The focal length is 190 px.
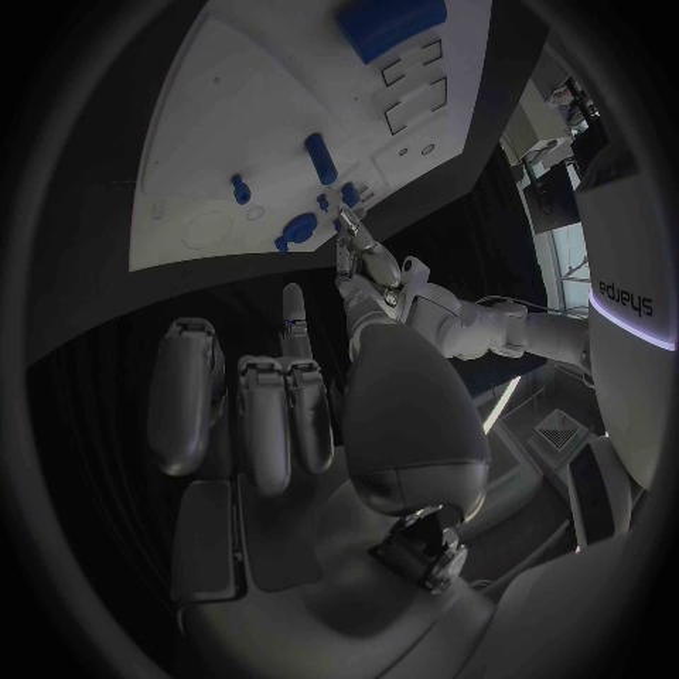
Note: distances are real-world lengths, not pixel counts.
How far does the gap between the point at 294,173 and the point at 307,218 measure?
0.375ft

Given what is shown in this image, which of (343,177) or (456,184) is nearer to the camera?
(343,177)

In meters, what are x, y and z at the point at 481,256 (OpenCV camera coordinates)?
(1.026, -0.457, 1.044)

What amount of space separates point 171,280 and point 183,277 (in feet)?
0.064

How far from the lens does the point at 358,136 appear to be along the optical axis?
0.541 ft

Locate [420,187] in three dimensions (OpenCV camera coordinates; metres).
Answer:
(0.204, -0.285, 0.367)

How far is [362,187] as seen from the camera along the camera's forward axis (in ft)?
0.863

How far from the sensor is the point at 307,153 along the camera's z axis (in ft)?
0.483

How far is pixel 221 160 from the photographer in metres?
0.105

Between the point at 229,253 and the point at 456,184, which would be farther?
the point at 456,184

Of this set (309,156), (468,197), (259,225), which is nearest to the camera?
(309,156)

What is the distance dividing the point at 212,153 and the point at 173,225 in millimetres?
91

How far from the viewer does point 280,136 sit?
116mm

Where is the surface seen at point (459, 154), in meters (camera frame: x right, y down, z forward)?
(0.248, -0.293, 0.261)

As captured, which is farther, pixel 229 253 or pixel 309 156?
pixel 229 253

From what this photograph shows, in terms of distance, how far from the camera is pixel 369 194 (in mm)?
295

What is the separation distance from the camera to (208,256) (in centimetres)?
23.1

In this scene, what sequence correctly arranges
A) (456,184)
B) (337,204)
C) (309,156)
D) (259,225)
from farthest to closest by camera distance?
(456,184) → (337,204) → (259,225) → (309,156)

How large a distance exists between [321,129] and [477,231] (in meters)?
1.432

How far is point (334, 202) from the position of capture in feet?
0.951

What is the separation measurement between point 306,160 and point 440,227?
1.234 metres

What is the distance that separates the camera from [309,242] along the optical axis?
1.300 feet

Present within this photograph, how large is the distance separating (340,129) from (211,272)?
0.272 meters
